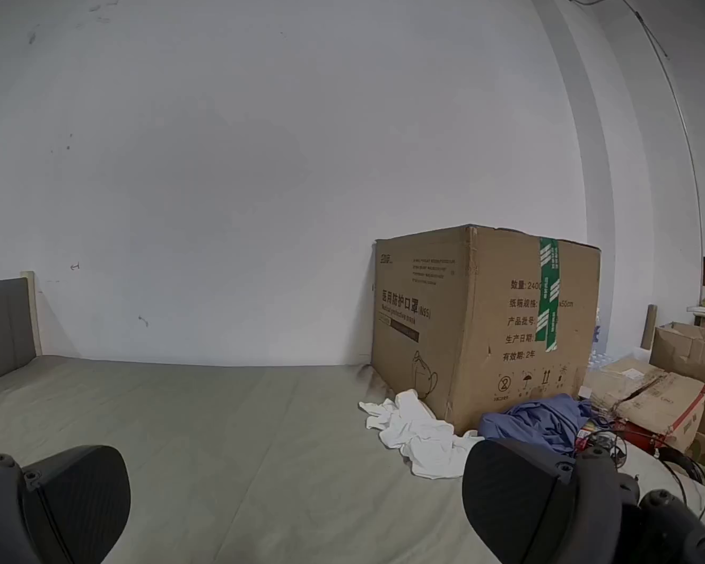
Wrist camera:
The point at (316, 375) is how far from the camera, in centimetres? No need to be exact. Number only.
104
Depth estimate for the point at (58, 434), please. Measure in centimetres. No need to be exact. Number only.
39
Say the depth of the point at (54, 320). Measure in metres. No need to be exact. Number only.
0.86
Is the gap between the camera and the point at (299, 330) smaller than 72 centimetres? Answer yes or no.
No
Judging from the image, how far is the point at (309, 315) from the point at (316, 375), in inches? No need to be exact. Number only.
9
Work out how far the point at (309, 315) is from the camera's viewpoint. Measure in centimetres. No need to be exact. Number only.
115
